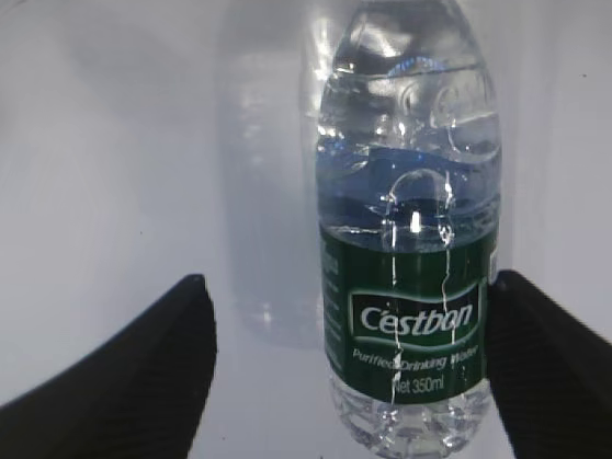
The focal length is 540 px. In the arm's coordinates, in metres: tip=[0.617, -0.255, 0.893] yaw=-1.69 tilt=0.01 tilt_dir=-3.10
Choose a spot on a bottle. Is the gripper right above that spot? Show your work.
Bottle: pixel (406, 261)
Spot straight below the gripper: (345, 204)
Offset right in the picture ~ 0.017 m
Offset up in the picture ~ -0.016 m
Picture right, in the arm's axes = (cos(yaw), sin(yaw)) = (cos(-1.69), sin(-1.69)) = (-0.119, -0.993)
Picture up, in the arm's axes = (-sin(yaw), cos(yaw)) = (0.993, -0.119)
Move = offset right * picture right + offset up * picture up = 0.017 * (-0.119, -0.993) + (-0.016) * (0.993, -0.119) = (-0.018, -0.015) m
Goal = tip + move = (0.617, -0.255) + (-0.018, -0.015) = (0.599, -0.270) m
Distance to move = sqrt((-0.018)**2 + (-0.015)**2) = 0.023 m
Lined up (within 0.02 m)? 0.023 >= 0.02, so no
